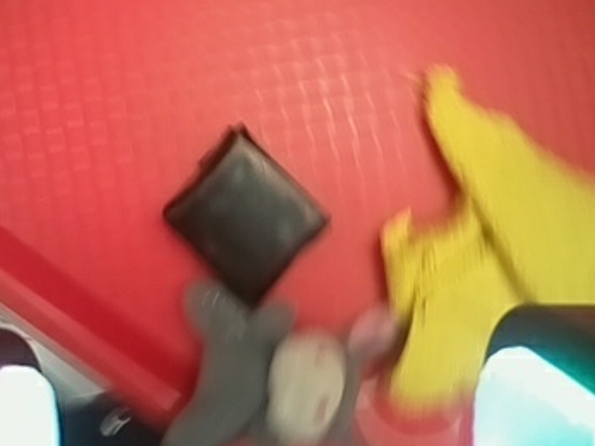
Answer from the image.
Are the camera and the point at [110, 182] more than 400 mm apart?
no
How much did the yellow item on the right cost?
Can't tell from the photo.
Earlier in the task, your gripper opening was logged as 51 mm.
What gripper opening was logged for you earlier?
51 mm
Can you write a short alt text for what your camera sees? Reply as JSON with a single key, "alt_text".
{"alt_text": "A dark square object, a grey plush-like toy and a yellow cloth-like item on a red textured surface, with gripper fingers at the lower corners."}
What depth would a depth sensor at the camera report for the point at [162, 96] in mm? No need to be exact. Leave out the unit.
223
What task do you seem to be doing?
Possibly picking up or sorting small objects.
